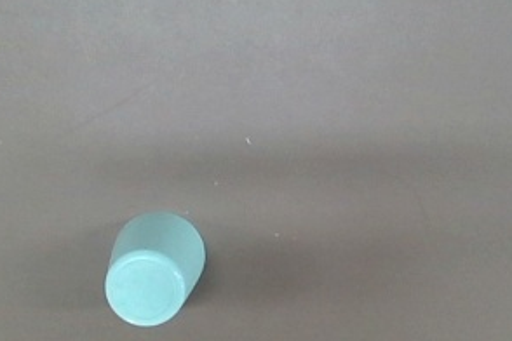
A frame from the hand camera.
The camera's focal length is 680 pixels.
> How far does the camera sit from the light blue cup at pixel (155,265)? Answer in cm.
Approx. 46.6 centimetres.
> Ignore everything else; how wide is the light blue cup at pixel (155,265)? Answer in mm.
Approx. 64 millimetres.
